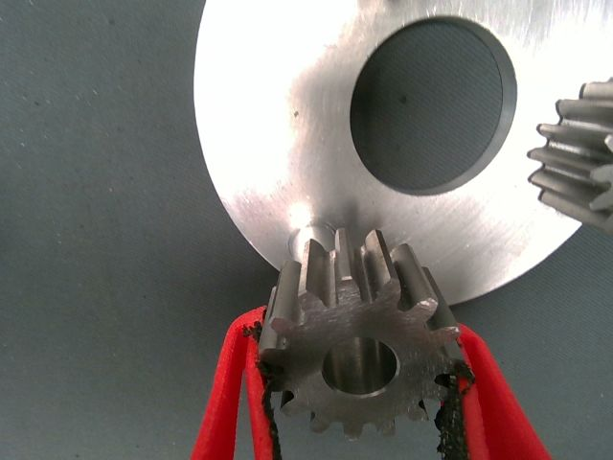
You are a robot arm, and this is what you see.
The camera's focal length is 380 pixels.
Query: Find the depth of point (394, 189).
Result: 12.2 centimetres or so.
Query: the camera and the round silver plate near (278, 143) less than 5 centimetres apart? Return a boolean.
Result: false
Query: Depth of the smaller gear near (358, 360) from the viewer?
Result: Roughly 8.3 centimetres from the viewpoint.
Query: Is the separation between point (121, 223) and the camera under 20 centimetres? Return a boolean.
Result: true
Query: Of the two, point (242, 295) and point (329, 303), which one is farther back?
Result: My answer is point (242, 295).
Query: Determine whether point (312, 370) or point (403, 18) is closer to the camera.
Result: Point (312, 370) is in front.
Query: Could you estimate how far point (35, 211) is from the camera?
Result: About 11.9 centimetres.
